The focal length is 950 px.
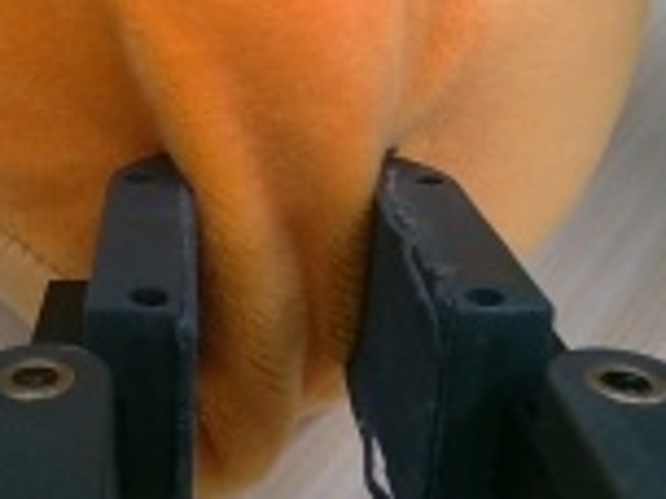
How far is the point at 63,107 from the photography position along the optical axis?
9.0cm

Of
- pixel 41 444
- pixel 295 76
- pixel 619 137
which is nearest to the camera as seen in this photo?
pixel 41 444

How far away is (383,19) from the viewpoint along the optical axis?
84 millimetres

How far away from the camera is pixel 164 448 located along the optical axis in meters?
0.08

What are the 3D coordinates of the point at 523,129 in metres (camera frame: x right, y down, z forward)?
(0.020, -0.013, 0.108)

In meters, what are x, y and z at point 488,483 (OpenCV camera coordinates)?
(0.011, 0.018, 0.076)

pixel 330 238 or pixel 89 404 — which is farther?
pixel 330 238

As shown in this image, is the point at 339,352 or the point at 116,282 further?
the point at 339,352

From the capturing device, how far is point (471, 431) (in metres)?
0.08

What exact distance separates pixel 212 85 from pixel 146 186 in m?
0.01

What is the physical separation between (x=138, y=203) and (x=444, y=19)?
3.5 centimetres

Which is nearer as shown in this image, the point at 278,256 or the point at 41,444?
the point at 41,444

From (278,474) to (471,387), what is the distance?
81mm

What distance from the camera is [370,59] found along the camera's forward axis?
0.278 feet

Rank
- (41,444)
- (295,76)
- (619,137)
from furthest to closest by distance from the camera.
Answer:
(619,137)
(295,76)
(41,444)

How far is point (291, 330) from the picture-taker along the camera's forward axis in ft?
0.31

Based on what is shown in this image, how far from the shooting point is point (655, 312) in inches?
7.43

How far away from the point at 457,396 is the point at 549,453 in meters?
0.01

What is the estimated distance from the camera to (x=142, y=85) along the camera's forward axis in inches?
3.36

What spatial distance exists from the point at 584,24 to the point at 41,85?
6.0 centimetres

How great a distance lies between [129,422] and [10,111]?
1.41 inches

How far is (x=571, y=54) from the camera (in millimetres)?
108

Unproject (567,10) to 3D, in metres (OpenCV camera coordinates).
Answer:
(0.025, -0.026, 0.105)
